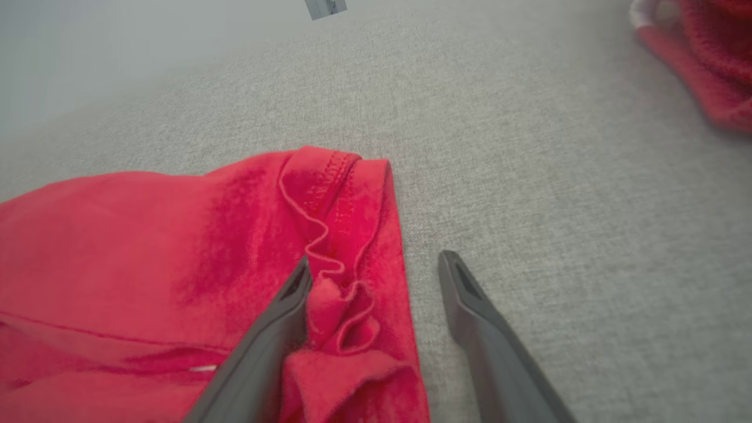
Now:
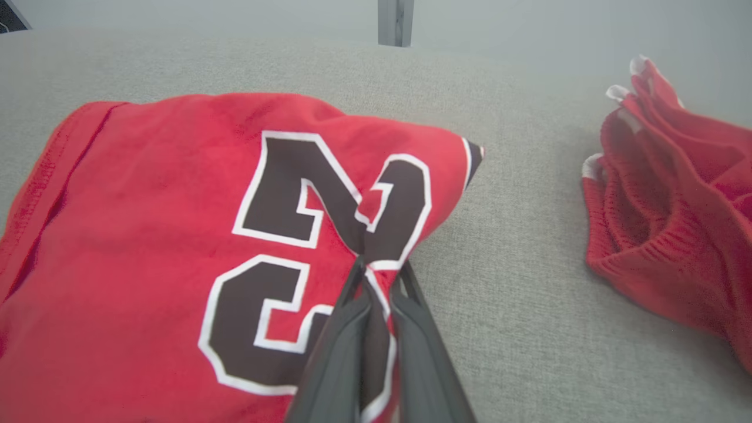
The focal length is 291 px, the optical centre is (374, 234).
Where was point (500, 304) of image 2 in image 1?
[626, 229]
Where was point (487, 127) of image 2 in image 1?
[480, 29]
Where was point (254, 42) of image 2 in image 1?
[183, 69]
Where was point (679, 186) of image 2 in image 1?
out of view
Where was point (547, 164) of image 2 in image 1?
[579, 34]
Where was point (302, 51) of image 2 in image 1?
[235, 54]
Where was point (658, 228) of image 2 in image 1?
out of view
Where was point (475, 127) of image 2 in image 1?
[465, 35]
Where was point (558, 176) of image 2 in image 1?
[602, 41]
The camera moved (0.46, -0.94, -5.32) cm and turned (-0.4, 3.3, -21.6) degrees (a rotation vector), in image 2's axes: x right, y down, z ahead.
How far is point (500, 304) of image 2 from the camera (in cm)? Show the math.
Match in image 1: (626, 229)
Lens distortion: too large to triangulate
Depth ≈ 14.5 cm
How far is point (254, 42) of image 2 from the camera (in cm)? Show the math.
Match in image 1: (183, 69)
Lens distortion: small
Without the rotation = (183, 69) rotated by (0.4, -3.3, 21.6) degrees = (236, -4)
Shift in y = -4 - 42 = -46 px
Pixels from centre = -4 - 234 = -238 px
Depth = (focal length * move down - pixels from centre * move ahead) / shift = (291 * (-0.94) - (-238) * (-5.32)) / (-46) = (-273.54 - 1266.16) / (-46) = -1539.7 / (-46) = 33.5 cm
